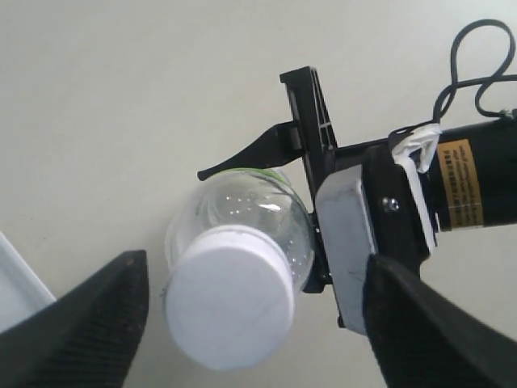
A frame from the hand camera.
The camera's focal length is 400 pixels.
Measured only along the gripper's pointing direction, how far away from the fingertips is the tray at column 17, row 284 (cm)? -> Approximately 17.2 cm.
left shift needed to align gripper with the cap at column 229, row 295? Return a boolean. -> True
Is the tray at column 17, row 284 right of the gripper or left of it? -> The answer is left.
